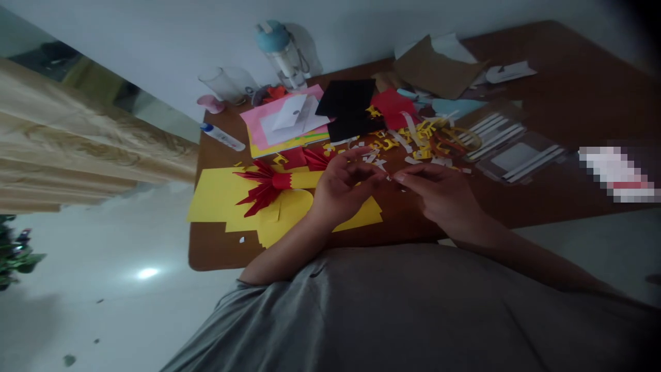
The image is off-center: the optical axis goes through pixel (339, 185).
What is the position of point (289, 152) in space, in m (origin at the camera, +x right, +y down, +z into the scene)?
(-0.146, -0.126, 0.472)

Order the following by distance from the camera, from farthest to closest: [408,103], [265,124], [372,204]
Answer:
[265,124] > [408,103] > [372,204]

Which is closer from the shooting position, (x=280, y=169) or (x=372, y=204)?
(x=372, y=204)

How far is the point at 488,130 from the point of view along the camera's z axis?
384 millimetres

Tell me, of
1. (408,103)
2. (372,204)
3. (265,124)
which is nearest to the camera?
(372,204)

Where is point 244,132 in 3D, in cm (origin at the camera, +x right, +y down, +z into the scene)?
(-35.4, -25.7, 60.3)

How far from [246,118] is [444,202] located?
0.636 m

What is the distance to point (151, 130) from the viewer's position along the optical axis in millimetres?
662

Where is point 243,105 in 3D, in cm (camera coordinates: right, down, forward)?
(-35.0, -38.7, 59.3)

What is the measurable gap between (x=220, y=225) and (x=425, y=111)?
2.254ft

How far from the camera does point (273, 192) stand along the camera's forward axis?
41.8cm

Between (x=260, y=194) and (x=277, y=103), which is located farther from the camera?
(x=277, y=103)

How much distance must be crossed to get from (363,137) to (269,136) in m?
0.293

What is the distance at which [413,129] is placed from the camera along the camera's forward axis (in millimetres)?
414

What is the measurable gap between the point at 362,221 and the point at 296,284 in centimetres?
20.0

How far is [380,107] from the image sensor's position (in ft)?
1.469

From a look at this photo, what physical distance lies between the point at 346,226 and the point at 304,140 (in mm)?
343

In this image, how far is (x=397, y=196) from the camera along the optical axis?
399 millimetres

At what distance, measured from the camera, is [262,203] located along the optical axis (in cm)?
40.5

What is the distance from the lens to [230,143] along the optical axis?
1.536 feet

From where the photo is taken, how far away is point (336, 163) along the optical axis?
0.744ft

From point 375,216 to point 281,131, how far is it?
42.9 cm

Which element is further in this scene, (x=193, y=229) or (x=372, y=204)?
(x=193, y=229)
